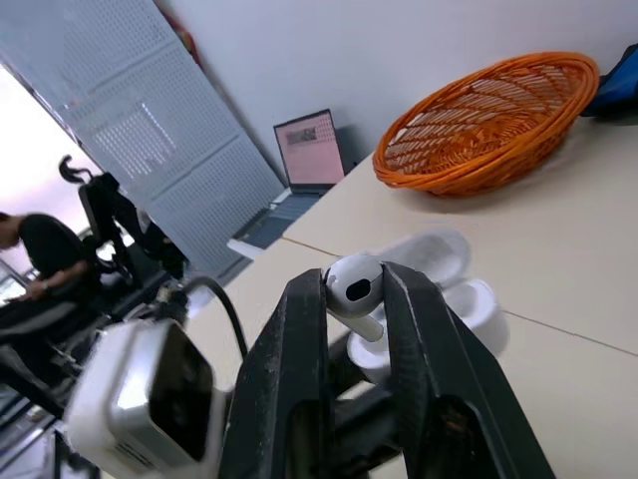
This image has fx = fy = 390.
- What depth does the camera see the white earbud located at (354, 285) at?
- 3.8 inches.
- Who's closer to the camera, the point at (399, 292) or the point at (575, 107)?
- The point at (399, 292).
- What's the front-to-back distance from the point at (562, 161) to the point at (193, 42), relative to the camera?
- 33.1 inches.
